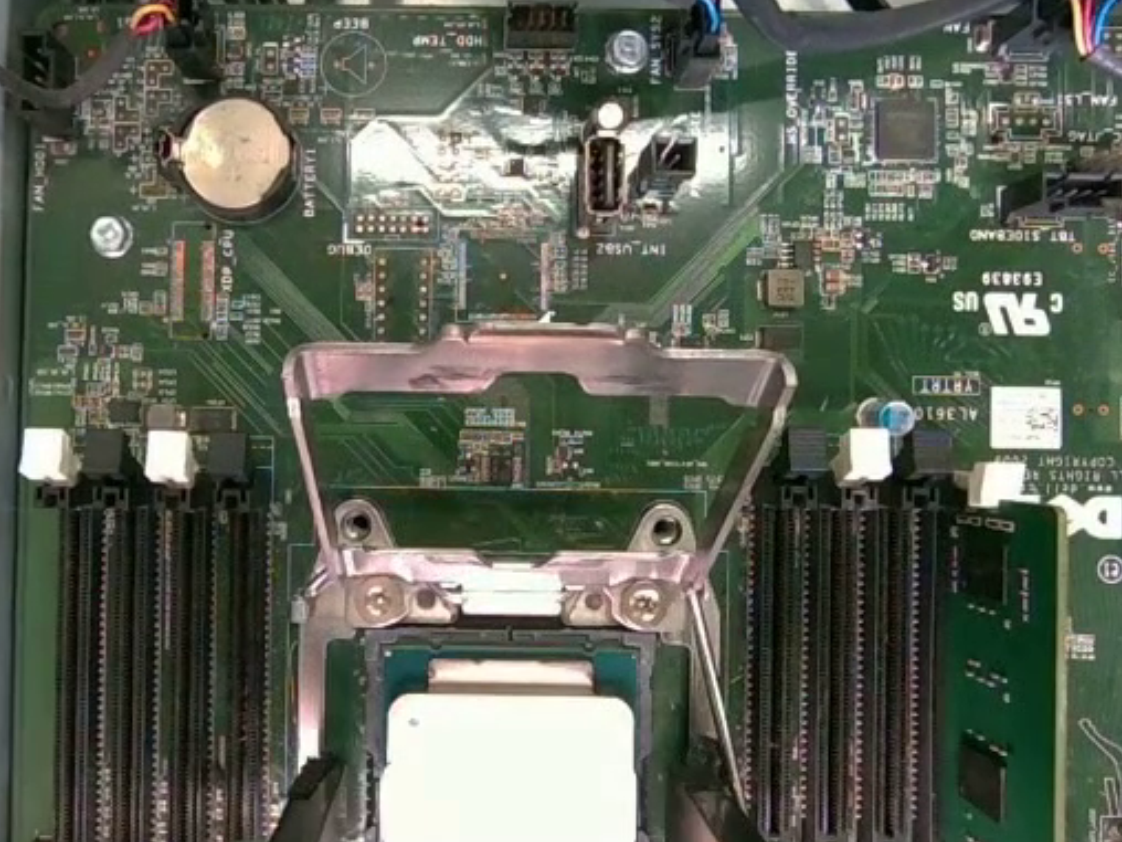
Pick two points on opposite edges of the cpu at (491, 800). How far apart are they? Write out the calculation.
Physical span ≈ 4.5 cm
Endpoints: (376, 800), (637, 800)
Apparent span = 637 − 376 = 261 px
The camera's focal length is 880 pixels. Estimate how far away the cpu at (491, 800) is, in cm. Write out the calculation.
Distance = focal length × physical span ÷ apparent span = 880 × 4.5 ÷ 261 = 15.2 cm
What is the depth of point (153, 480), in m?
0.144
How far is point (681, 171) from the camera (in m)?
0.154
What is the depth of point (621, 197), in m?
0.148
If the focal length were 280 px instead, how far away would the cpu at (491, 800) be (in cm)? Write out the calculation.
Distance = focal length × physical span ÷ apparent span = 280 × 4.5 ÷ 261 = 4.8 cm
